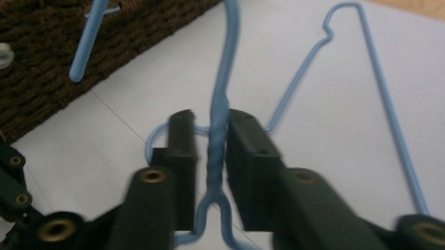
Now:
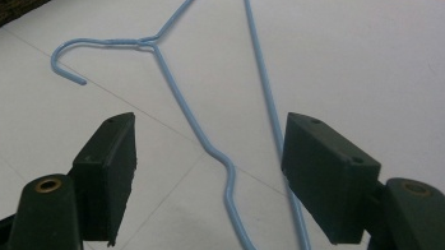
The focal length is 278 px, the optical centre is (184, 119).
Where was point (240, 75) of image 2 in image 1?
[384, 204]
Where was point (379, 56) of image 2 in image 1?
out of view
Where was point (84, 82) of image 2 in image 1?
hidden
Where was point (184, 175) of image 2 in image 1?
out of view
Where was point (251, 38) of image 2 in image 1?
[392, 139]
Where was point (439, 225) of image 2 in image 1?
on the gripper
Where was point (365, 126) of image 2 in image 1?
out of view
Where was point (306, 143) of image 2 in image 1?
on the gripper
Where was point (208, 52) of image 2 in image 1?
[334, 157]
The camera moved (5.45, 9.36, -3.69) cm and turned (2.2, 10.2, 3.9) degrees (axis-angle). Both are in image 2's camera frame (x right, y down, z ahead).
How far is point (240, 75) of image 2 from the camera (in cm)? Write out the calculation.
In image 1: (384, 204)
Lens distortion: small
Corrected for the turn = (384, 204) rotated by (-2.2, -10.2, -3.9) degrees = (323, 195)
Parallax in y = 195 − 75 = 120 px
Pixels from centre = 195 − 119 = 76 px
Depth = (focal length × move down − pixels from centre × move ahead) / parallax = (278 × 9.36 − 76 × (-3.69)) / 120 = (2602.08 − (-280.44)) / 120 = 2882.52 / 120 = 24.0 cm
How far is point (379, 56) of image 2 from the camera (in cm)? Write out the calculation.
In image 1: out of view, so can't triangulate
Depth ≈ 24.4 cm
